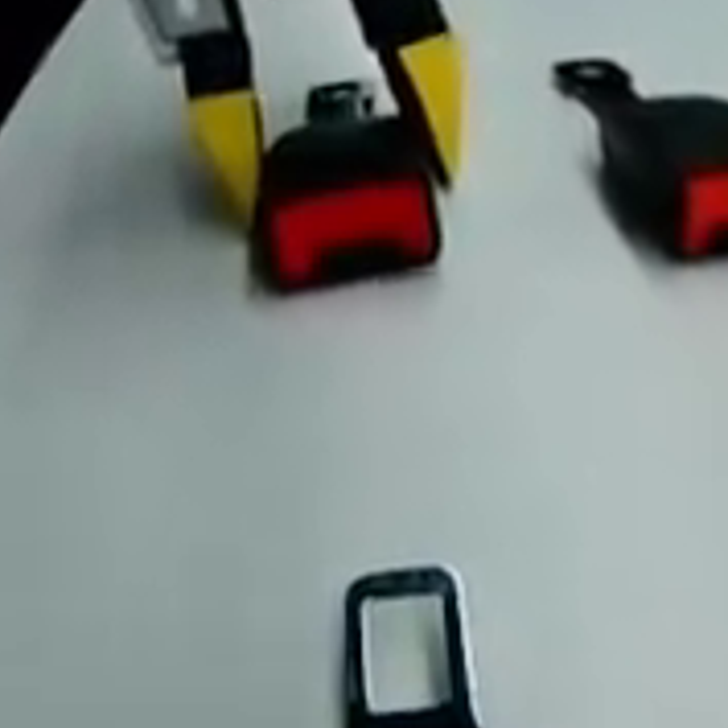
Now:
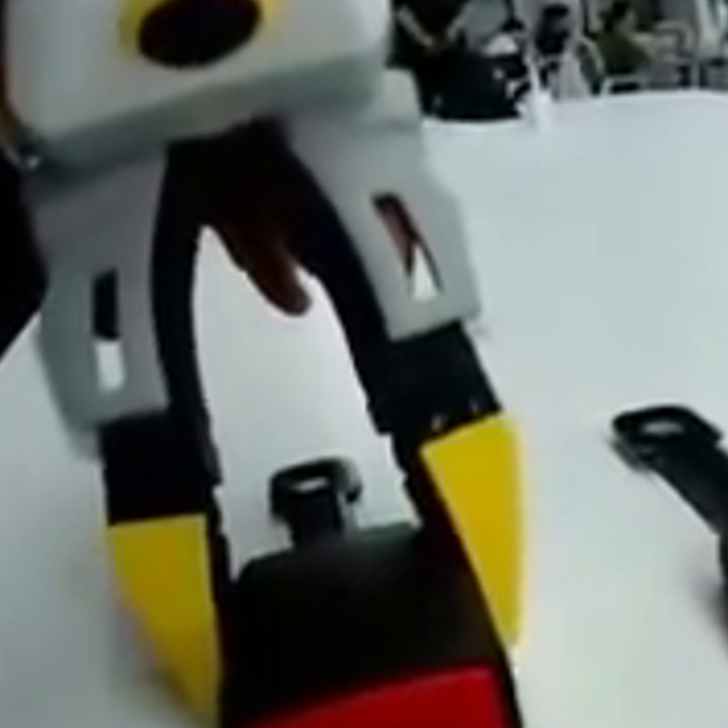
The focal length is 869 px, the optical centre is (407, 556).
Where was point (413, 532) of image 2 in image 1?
[396, 116]
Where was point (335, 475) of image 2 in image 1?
[356, 89]
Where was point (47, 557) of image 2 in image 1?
[123, 153]
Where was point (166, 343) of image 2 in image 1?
out of view
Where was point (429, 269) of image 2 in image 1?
out of view
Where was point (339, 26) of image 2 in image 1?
out of view
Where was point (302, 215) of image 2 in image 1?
out of view
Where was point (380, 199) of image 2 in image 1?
out of view
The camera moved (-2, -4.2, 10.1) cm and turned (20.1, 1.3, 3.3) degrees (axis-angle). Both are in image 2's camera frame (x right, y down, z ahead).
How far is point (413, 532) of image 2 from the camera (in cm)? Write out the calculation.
Match in image 1: (396, 116)
Lens distortion: too large to triangulate
Depth ~ 19.2 cm
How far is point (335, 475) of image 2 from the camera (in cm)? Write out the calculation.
Match in image 1: (356, 89)
Lens distortion: too large to triangulate
Depth ~ 26.5 cm
